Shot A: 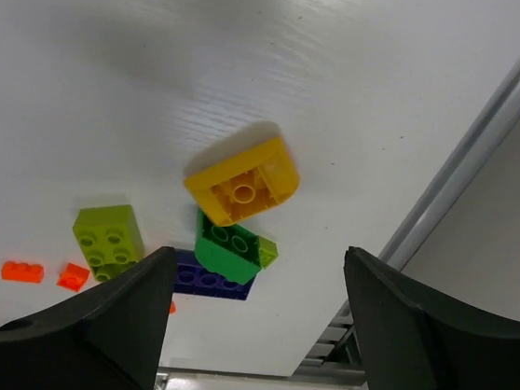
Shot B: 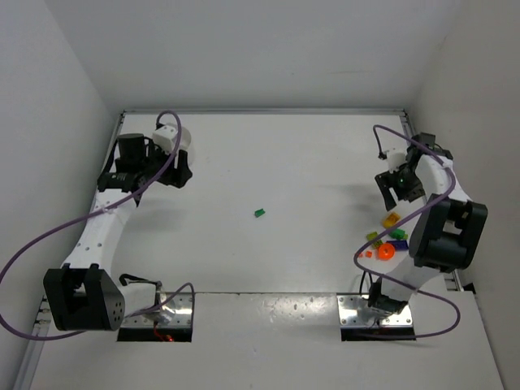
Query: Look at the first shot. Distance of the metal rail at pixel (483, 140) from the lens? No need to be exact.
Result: approximately 235 mm
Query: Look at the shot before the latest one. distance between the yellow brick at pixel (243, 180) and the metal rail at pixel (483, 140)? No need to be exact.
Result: approximately 159 mm
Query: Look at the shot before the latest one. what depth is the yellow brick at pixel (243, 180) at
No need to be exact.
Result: approximately 207 mm
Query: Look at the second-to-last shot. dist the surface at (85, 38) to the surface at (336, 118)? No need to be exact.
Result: approximately 135 mm
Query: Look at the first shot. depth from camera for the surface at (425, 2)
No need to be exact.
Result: approximately 178 mm
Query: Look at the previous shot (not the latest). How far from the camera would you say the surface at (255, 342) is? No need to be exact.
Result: approximately 336 mm
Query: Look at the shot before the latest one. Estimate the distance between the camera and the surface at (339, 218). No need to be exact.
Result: approximately 255 mm
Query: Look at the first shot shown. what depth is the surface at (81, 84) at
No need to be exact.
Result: approximately 185 mm
